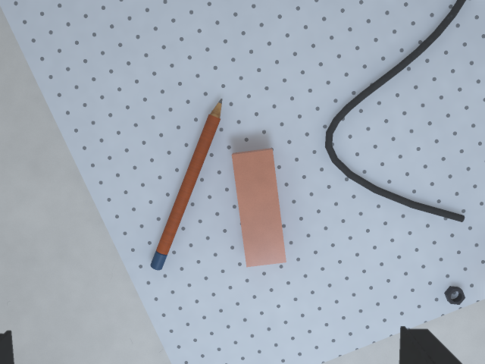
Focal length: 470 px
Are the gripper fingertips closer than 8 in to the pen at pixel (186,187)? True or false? False
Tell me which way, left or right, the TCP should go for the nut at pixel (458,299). Right
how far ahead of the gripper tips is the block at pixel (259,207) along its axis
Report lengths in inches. Around 9.7 in
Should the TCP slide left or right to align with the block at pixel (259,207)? Right
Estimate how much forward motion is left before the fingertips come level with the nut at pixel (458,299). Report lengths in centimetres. Around 26.0 cm
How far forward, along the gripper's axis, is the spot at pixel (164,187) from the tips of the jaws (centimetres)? Around 26.8 cm
